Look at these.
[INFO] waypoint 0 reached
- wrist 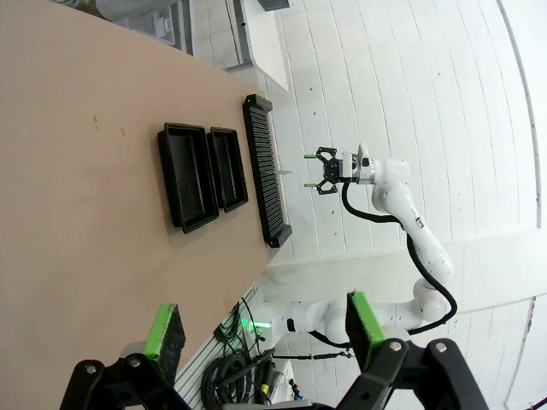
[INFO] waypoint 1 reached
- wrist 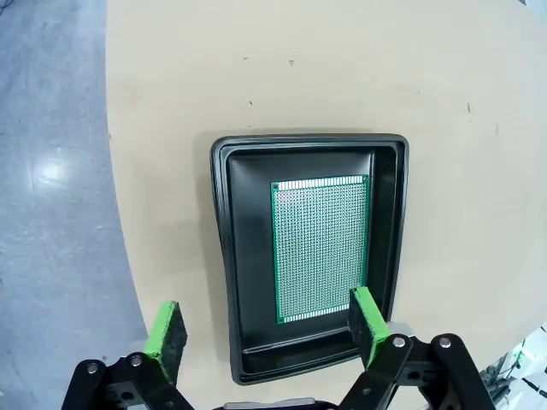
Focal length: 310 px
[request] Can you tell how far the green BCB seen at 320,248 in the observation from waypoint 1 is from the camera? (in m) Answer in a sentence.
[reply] Looking through the camera, the green BCB seen at 320,248 in the observation from waypoint 1 is about 0.243 meters away.
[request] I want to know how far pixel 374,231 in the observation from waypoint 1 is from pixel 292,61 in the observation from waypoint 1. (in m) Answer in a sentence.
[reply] The distance separating pixel 374,231 in the observation from waypoint 1 and pixel 292,61 in the observation from waypoint 1 is roughly 0.149 meters.
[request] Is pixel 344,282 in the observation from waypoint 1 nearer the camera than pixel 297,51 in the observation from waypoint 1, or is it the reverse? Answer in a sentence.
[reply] Looking at pixel 344,282 in the observation from waypoint 1 and pixel 297,51 in the observation from waypoint 1, the camera sits closer to pixel 297,51 in the observation from waypoint 1.
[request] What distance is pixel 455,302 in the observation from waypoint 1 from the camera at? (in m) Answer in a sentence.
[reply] Along the camera's viewing axis, pixel 455,302 in the observation from waypoint 1 is 0.319 meters out.
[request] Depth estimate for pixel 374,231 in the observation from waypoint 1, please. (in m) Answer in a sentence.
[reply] Pixel 374,231 in the observation from waypoint 1 appears at a camera distance of 0.248 meters.
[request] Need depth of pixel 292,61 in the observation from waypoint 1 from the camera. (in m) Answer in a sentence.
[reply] From the look of it, pixel 292,61 in the observation from waypoint 1 is 0.202 meters from the camera.
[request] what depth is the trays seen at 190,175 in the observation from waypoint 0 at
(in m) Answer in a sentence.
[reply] In camera coordinates, the trays seen at 190,175 in the observation from waypoint 0 has a depth of 0.588 meters.
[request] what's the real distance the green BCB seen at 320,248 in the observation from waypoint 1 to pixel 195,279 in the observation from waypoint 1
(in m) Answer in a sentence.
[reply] A straight line from the green BCB seen at 320,248 in the observation from waypoint 1 to pixel 195,279 in the observation from waypoint 1 would be 0.101 meters long.
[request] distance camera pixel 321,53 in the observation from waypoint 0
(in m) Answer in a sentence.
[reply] The distance from the camera to pixel 321,53 in the observation from waypoint 0 is 1.947 meters.
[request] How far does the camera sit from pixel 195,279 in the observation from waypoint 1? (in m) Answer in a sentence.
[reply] Seen from the camera, pixel 195,279 in the observation from waypoint 1 lies at a depth of 0.222 meters.
